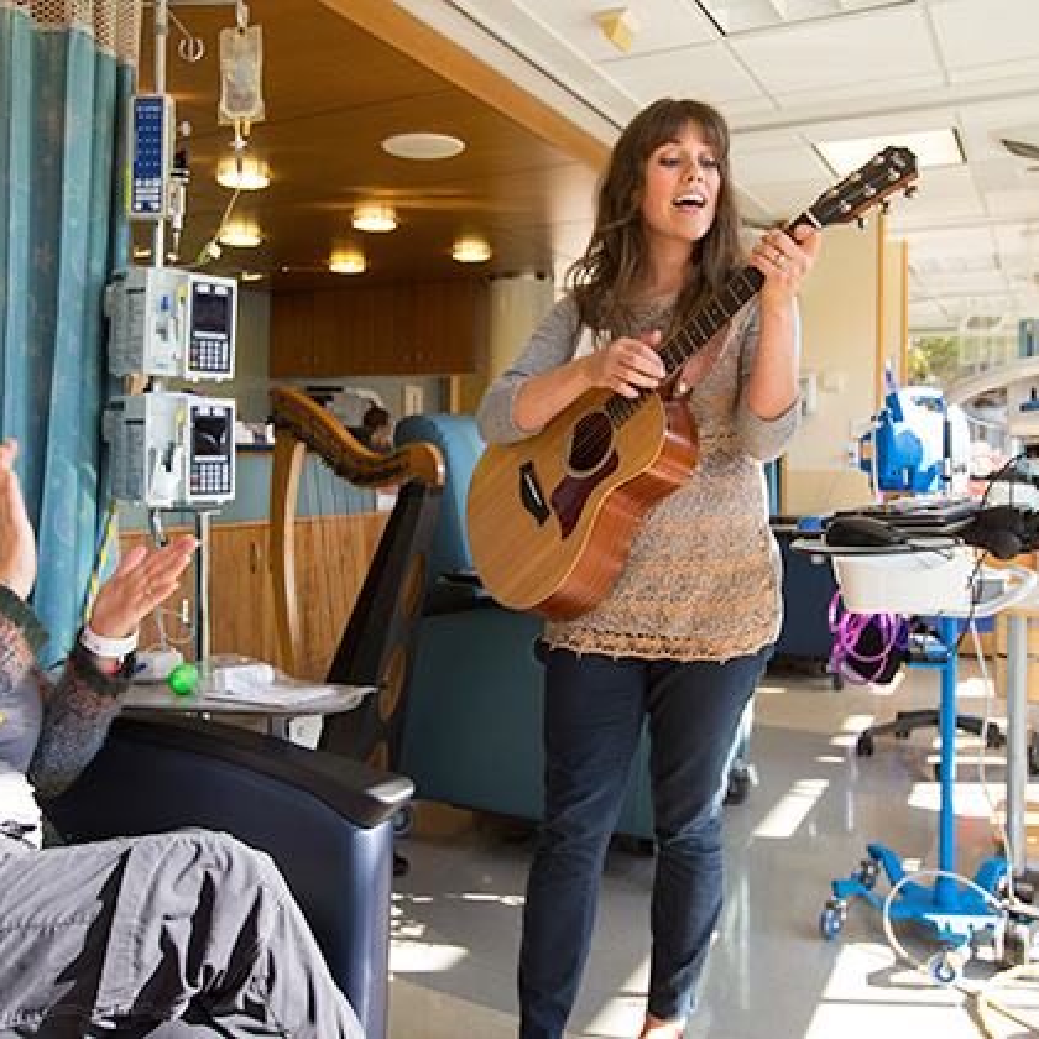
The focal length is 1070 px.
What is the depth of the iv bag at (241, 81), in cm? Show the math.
Opposite edges: (241, 27), (241, 124)
Actual span ≈ 20.0 cm
Span in the image = 124 - 27 = 97 px
Depth = focal length · actual span / span in the image = 1070 · 20.0 / 97 = 220.6 cm
